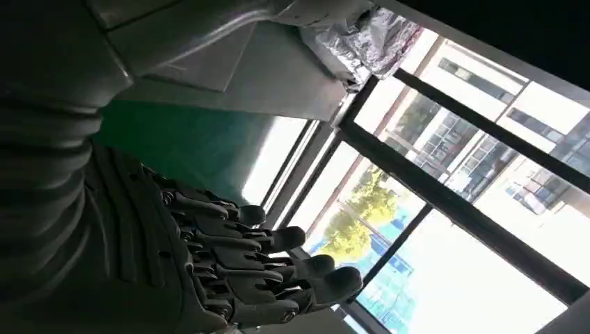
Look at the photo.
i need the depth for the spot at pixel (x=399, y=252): 8.3 ft
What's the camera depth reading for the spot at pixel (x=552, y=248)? 6.3 ft
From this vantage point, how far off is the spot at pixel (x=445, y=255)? 7.6 ft
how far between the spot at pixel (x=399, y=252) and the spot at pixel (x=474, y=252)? 1.8 ft
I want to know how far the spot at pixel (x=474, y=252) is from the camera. 7.3 ft
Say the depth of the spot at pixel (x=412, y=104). 7.7 ft
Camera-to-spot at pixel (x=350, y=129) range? 8.4 ft
